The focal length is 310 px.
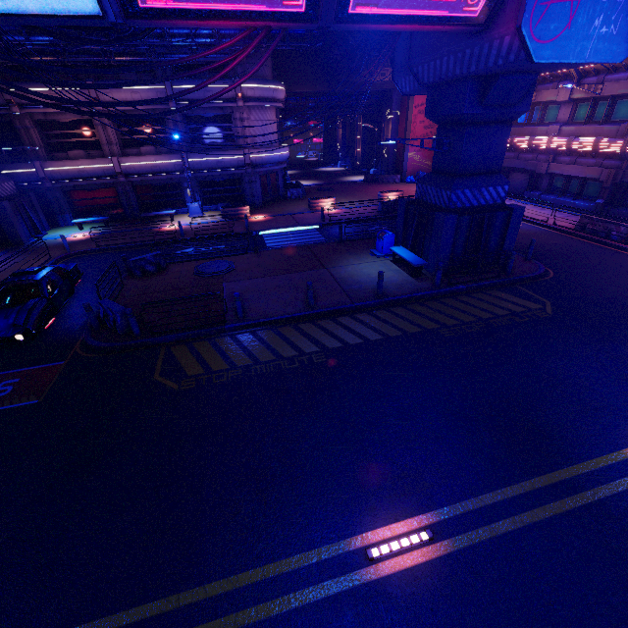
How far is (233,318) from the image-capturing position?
11836mm

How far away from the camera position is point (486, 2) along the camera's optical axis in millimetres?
8570

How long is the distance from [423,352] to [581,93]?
24286 mm

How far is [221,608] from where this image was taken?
4.80 meters

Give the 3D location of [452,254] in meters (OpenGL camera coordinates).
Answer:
(6.28, 2.68, -14.20)

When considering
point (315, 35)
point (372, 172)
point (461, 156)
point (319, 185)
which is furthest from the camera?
point (372, 172)

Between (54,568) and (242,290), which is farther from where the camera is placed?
(242,290)

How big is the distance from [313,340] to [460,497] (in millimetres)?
6089

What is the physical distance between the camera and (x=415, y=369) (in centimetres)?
927

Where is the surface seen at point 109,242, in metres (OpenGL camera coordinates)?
(-13.61, 4.73, -20.89)

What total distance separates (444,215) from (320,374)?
28.6 feet

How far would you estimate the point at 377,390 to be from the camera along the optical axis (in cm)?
862

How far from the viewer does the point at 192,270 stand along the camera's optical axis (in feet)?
52.9

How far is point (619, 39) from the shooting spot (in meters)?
9.01

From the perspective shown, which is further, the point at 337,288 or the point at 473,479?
the point at 337,288

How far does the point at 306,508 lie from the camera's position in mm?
6012

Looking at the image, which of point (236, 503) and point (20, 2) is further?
point (20, 2)

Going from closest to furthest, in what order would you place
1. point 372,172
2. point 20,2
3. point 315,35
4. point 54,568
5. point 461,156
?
1. point 54,568
2. point 20,2
3. point 461,156
4. point 315,35
5. point 372,172

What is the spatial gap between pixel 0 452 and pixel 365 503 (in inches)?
333

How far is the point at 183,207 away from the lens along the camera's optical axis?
89.7 ft

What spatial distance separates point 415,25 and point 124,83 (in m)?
7.97

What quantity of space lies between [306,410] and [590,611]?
5803mm

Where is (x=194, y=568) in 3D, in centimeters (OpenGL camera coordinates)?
(-200, -426, -526)
